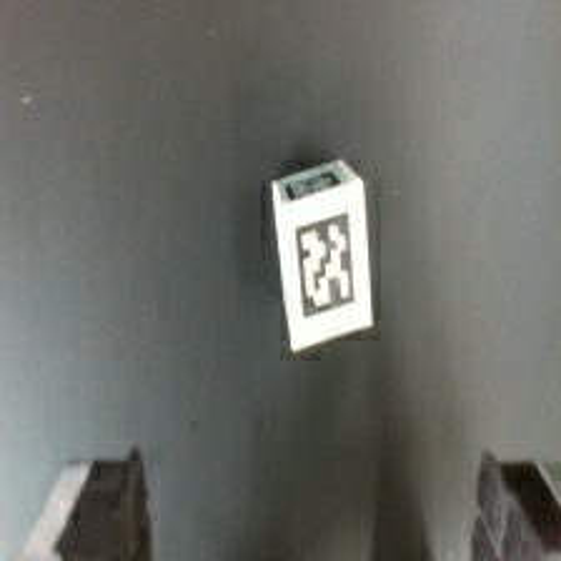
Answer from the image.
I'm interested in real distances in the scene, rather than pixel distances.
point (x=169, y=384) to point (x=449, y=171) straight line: 0.135 m
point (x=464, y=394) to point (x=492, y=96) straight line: 0.078 m
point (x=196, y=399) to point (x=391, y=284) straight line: 0.093 m
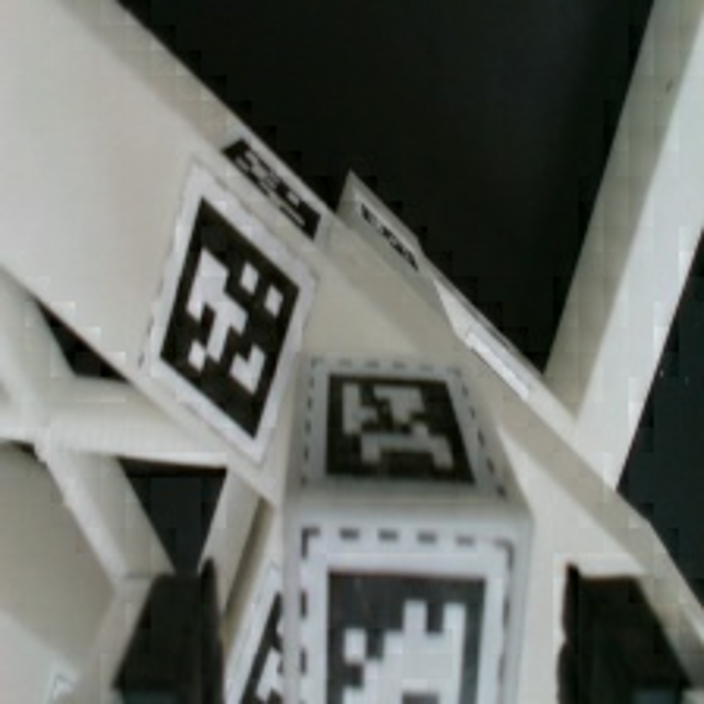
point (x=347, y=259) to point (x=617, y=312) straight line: 0.112 m
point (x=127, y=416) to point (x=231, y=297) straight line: 0.034 m
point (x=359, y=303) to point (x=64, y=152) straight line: 0.055 m
